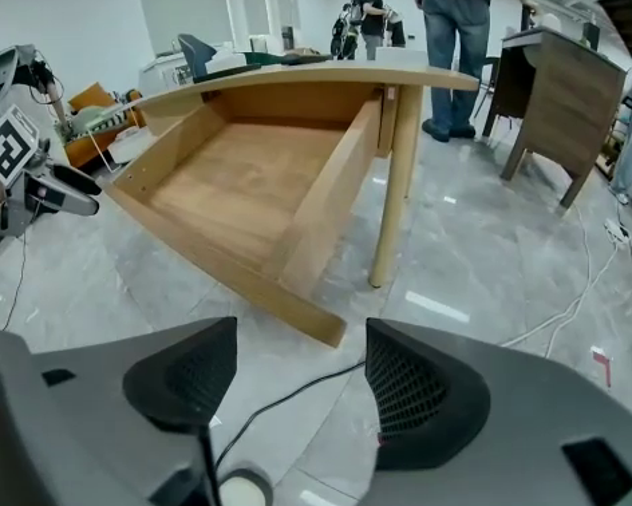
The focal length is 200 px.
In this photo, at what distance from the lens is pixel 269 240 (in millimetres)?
213

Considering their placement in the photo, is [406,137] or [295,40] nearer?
[406,137]

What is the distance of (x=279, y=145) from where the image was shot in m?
0.288

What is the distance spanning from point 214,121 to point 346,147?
0.334 meters

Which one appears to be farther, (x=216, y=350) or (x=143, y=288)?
(x=143, y=288)

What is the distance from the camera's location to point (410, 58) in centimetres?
122.2

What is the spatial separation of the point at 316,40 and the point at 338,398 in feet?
19.652

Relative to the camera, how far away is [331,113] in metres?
0.284

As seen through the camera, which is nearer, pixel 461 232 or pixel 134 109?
pixel 461 232

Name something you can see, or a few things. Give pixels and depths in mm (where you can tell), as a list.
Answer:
- dark cable [287,398]
- round table leg [394,190]: 327 mm

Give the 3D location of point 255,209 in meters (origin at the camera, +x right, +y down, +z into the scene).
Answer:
(-0.074, -0.052, 0.235)

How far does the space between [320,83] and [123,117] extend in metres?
2.121

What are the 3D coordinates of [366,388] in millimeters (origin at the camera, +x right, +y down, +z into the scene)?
(102, 271, 371)

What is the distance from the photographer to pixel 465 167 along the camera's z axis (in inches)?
34.24

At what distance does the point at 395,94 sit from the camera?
0.678 ft

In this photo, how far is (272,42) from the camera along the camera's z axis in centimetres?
267.3

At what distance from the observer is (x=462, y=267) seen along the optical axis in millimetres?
527

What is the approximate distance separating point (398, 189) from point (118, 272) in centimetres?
87.2
